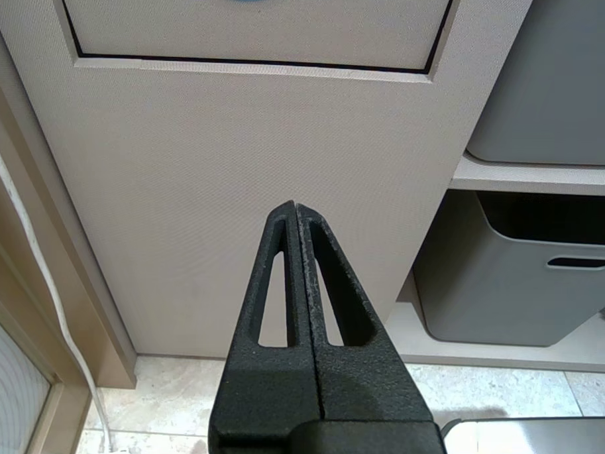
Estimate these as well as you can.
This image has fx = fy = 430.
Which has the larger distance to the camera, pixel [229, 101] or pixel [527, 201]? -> Looks like pixel [527, 201].
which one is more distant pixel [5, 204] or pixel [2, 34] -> It's pixel [5, 204].
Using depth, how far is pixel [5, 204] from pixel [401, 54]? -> I get 0.396 m.
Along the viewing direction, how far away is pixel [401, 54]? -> Estimated at 0.380 m.
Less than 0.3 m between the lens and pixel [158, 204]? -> no
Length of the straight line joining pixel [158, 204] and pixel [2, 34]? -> approx 0.212 m
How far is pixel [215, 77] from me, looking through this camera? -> 0.368 m.
